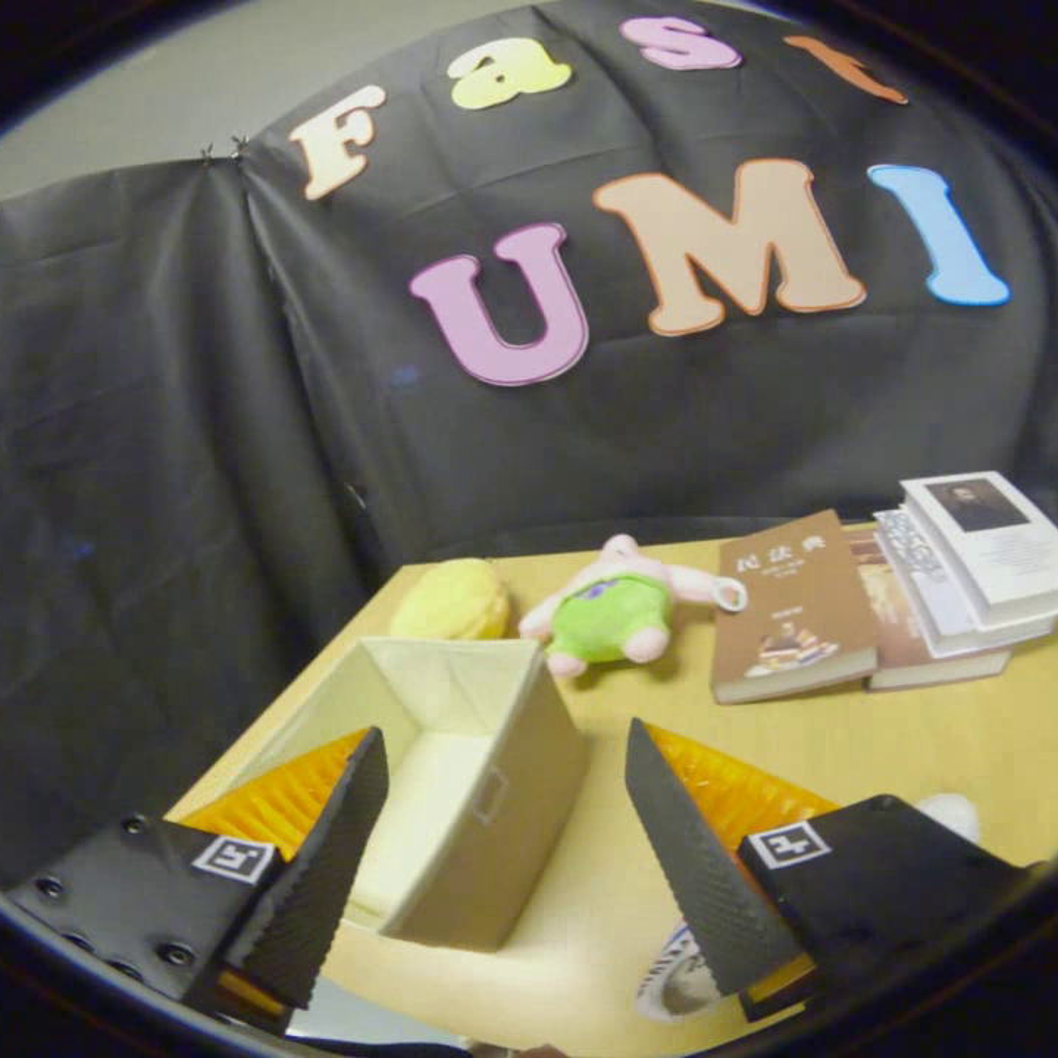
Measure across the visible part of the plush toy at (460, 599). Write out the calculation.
Actual size: about 14.0 cm
Opposite edges: (401, 599), (507, 599)
Size in pixels = 507 - 401 = 106 px
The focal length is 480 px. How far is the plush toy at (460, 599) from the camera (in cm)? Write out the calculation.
Distance = focal length * actual size / size in pixels = 480 * 14.0 / 106 = 63.4 cm
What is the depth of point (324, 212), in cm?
74.2
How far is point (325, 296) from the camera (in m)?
0.865
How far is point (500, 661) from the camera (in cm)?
35.5
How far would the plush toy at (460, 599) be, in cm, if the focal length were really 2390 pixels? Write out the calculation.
Distance = focal length * actual size / size in pixels = 2390 * 14.0 / 106 = 315.7 cm
